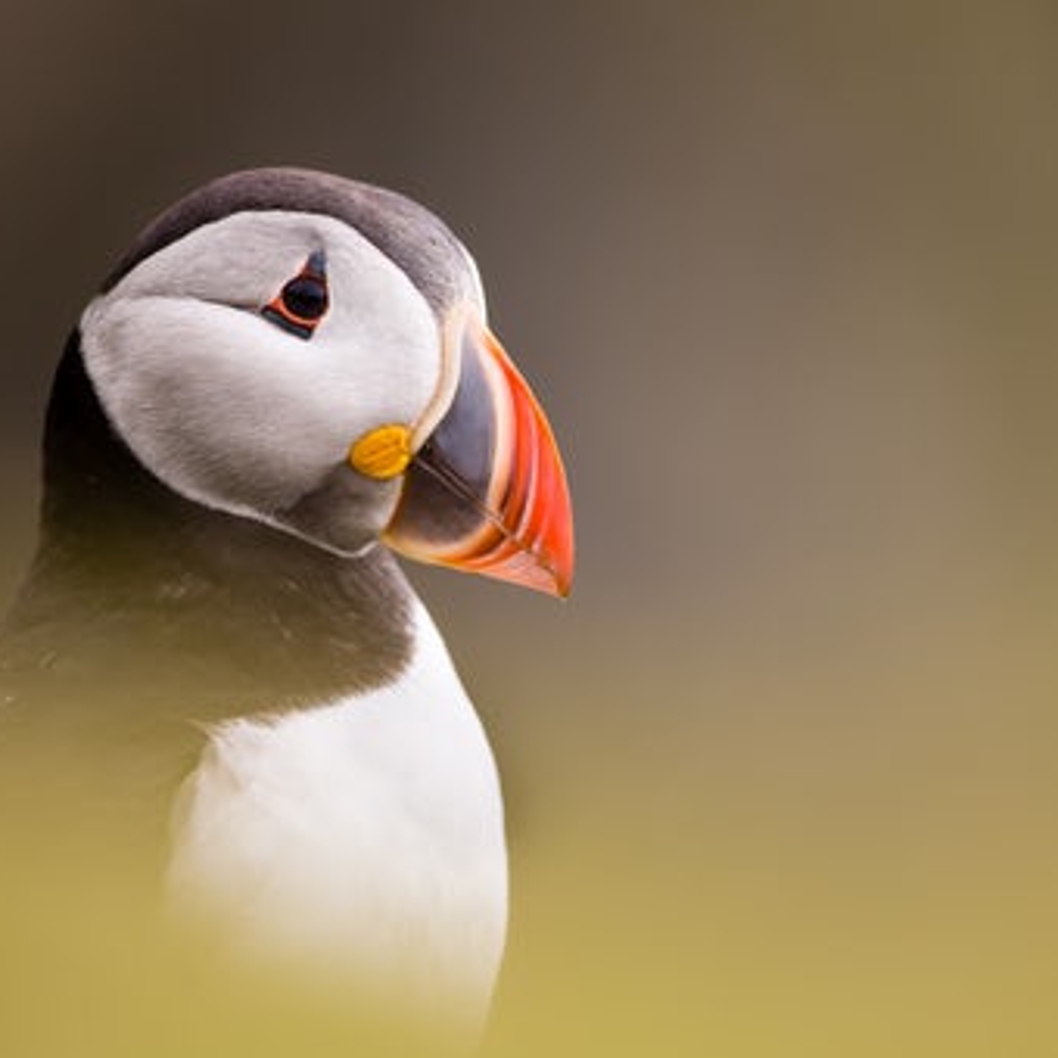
<question>Quick check: how far is the point at (x=203, y=527) from the puffin at (x=266, y=592)? No need to be exact.</question>
<answer>around 13 millimeters</answer>
<question>Determine whether the point at (x=689, y=543) is positioned farther from the camera than the puffin at (x=266, y=592). True or false?</question>
<answer>true</answer>
<question>Depth of the point at (x=234, y=325) from the viewer? No need to be exact.</question>
<answer>around 485 millimeters</answer>
